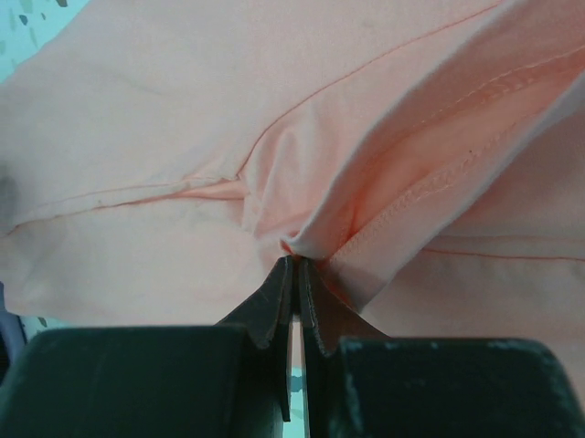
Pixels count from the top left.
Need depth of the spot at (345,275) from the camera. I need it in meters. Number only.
0.146

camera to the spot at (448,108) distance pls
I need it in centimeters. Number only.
11.7

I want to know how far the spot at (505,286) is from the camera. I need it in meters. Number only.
0.133

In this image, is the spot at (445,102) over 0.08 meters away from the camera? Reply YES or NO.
YES

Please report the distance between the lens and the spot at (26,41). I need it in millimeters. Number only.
264

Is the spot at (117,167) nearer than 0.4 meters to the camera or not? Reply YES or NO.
YES

